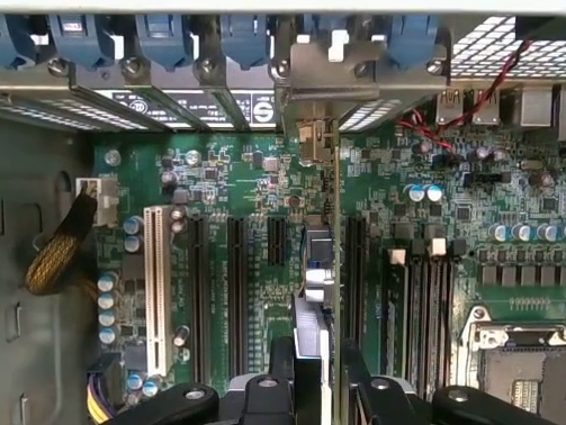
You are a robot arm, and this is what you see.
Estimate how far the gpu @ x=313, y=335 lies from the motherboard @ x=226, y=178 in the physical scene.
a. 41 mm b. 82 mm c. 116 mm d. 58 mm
c. 116 mm
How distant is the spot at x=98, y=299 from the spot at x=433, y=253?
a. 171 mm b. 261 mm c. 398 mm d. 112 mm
a. 171 mm
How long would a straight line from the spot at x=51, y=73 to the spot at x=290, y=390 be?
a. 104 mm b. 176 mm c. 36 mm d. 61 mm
a. 104 mm
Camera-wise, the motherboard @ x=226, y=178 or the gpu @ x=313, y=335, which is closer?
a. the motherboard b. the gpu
b. the gpu
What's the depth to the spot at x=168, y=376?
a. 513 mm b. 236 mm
b. 236 mm
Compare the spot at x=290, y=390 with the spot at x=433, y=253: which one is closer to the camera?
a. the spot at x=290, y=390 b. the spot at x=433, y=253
a. the spot at x=290, y=390
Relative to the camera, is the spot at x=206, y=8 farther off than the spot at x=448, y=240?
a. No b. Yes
a. No
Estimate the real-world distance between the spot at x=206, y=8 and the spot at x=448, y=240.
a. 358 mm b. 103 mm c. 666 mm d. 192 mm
d. 192 mm
